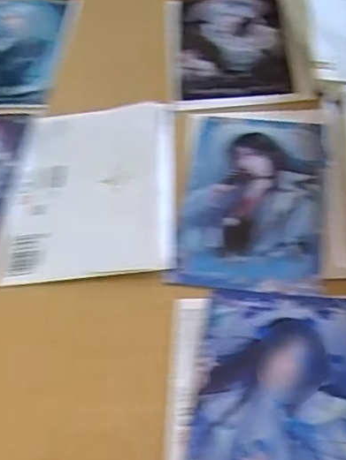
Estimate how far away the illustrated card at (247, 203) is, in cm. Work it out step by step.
Opposite edges: (248, 118), (248, 290)
Real size ≈ 13.3 cm
Size in pixels = 290 - 118 = 172 px
Focal length ≈ 560 px
Distance from the camera = focal length * real size / size in pixels = 560 * 13.3 / 172 = 43.3 cm
